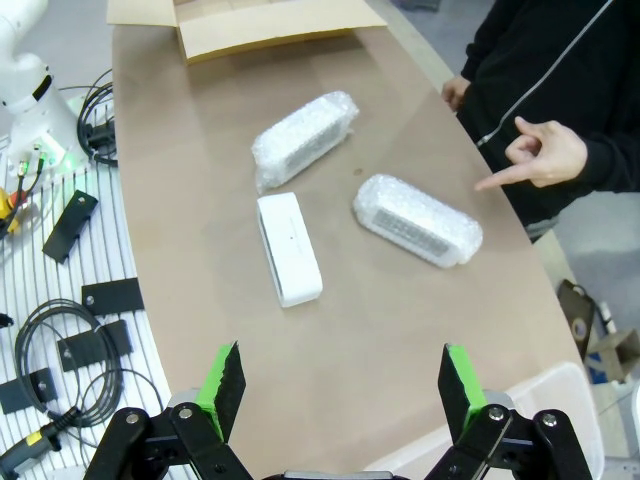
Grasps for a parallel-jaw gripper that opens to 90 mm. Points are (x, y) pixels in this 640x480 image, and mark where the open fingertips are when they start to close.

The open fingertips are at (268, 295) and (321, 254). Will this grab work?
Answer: Yes

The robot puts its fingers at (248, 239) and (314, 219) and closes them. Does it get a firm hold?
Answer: Yes

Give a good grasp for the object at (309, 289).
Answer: [[261, 257], [314, 244]]

